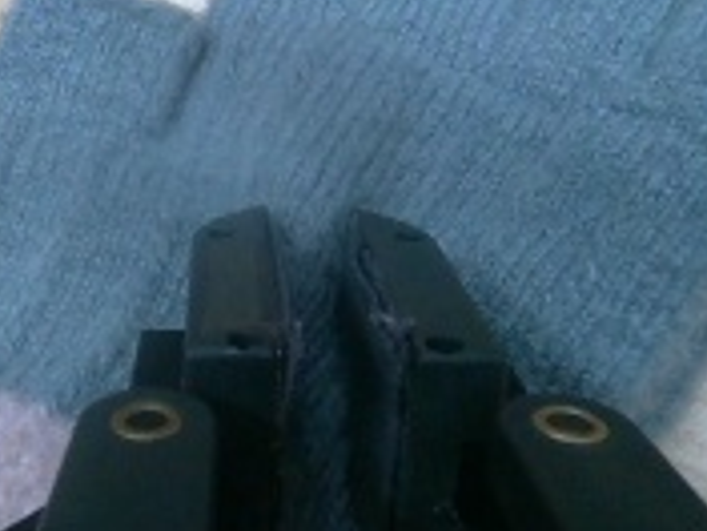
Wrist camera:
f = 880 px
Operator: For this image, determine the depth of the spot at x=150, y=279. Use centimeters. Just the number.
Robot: 10.8
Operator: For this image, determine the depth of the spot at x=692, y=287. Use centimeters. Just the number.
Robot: 10.7
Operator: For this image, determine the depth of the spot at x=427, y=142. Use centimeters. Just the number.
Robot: 11.6
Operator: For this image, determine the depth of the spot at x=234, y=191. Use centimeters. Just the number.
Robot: 11.4
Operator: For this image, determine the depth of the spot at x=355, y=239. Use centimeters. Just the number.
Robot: 9.9
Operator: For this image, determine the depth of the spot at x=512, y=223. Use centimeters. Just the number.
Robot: 11.1
